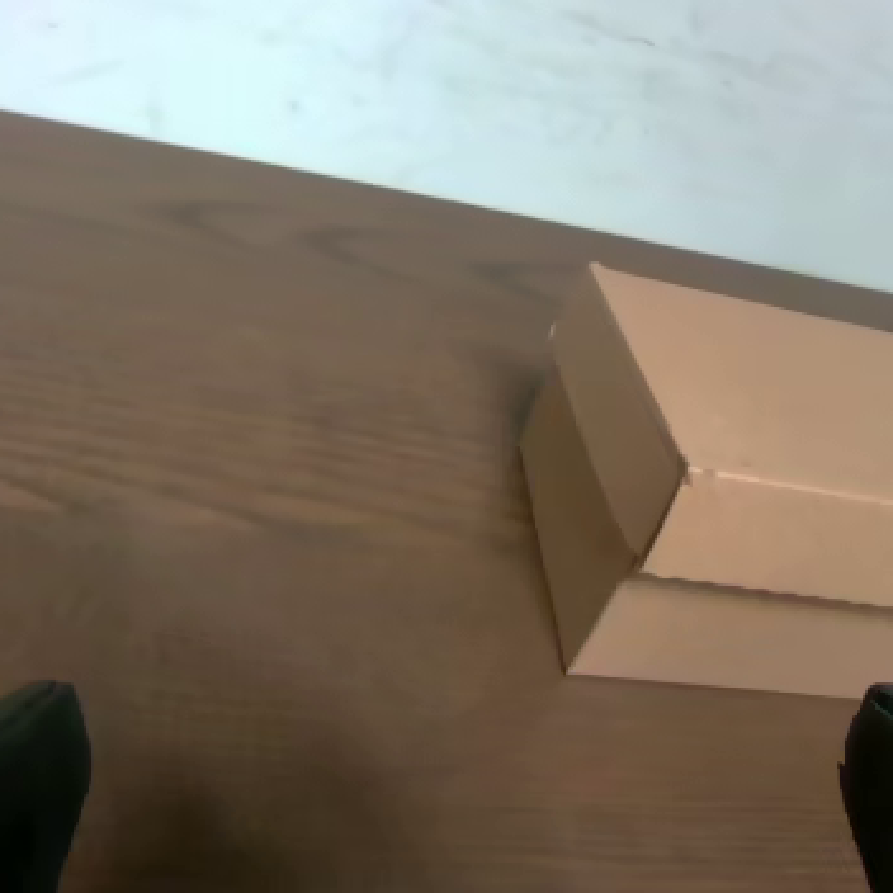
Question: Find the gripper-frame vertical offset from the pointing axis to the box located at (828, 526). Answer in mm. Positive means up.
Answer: -66

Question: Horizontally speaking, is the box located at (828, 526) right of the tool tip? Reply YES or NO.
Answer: YES

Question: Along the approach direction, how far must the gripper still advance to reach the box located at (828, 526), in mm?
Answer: 148

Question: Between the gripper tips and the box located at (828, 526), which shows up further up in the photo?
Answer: the box located at (828, 526)

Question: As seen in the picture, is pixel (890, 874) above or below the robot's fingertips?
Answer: below

